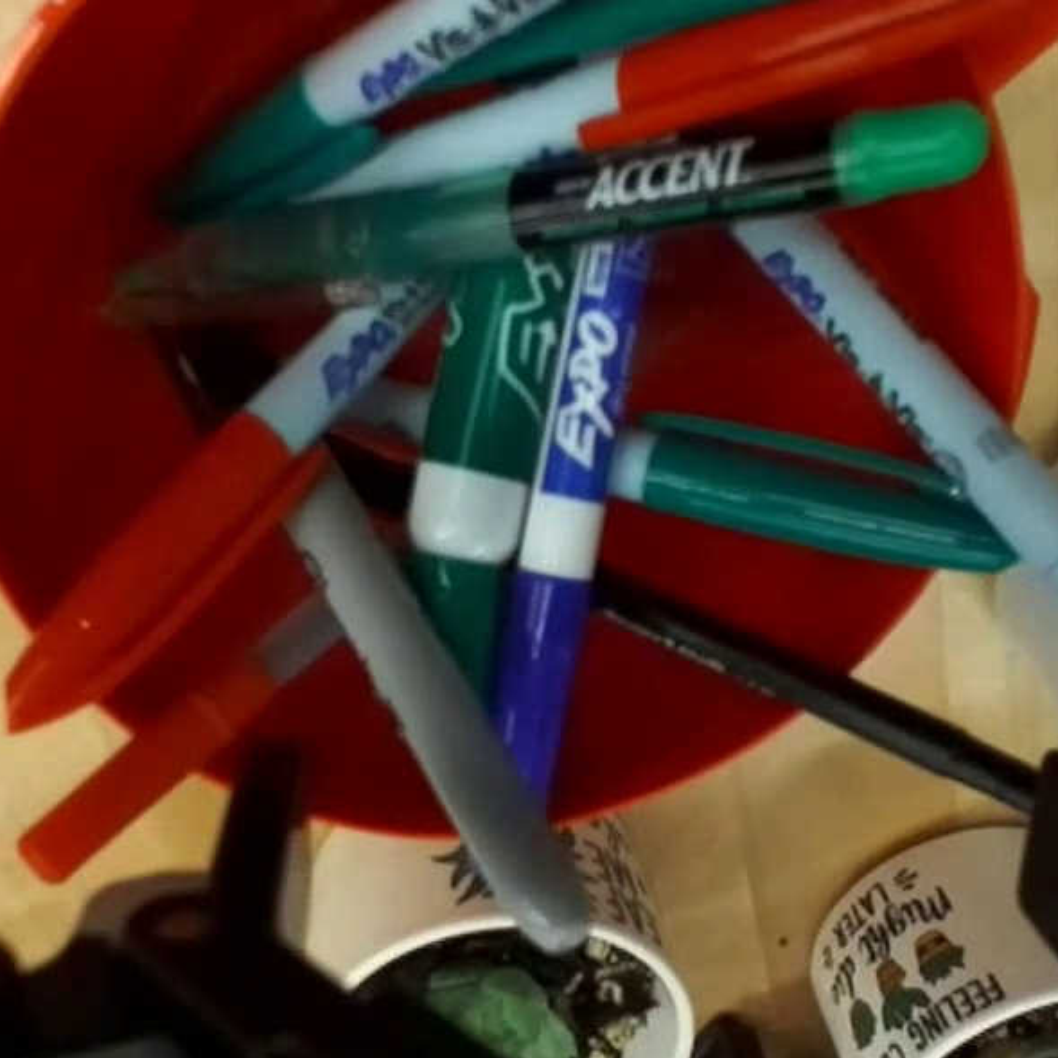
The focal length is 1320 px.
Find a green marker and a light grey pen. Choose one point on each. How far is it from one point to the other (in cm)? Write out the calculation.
Green marker: at (811, 167), depth ≈ 15.2 cm
Light grey pen: at (419, 679), depth ≈ 18.1 cm
Difference in the image plane ≈ 7.5 cm
Depth difference = 18.1 − 15.2 = 2.9 cm
Straight-line distance = √(difference in the image plane² + depth difference²) = √(7.5² + 2.9²) = 8.0 cm
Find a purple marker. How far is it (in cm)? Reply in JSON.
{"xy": [546, 622], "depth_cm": 19.4}
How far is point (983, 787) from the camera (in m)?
0.181
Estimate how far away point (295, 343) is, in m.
0.217
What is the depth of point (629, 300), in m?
0.186
